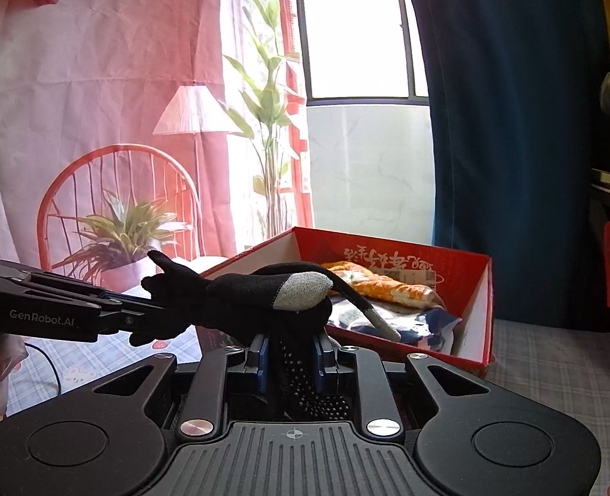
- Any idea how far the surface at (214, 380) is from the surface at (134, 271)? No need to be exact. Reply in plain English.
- roughly 65 centimetres
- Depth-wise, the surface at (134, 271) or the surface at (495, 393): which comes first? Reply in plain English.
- The surface at (495, 393), by the look of it.
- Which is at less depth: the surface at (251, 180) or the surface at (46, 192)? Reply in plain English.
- The closer one is the surface at (46, 192).
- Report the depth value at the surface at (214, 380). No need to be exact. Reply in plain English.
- That's 7 centimetres.
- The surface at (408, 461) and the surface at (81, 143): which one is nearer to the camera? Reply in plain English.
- Looks like the surface at (408, 461).
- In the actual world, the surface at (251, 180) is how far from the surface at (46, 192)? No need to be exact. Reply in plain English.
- Somewhere around 57 centimetres.
